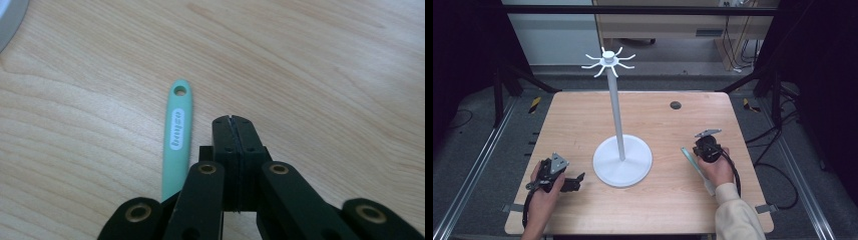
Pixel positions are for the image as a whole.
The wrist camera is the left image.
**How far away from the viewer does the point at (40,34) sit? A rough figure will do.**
148 mm

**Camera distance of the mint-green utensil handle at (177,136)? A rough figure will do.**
123 mm

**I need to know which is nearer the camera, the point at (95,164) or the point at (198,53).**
The point at (95,164)

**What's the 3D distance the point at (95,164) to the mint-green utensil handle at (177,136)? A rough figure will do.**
48 mm

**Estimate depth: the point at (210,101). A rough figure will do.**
138 mm

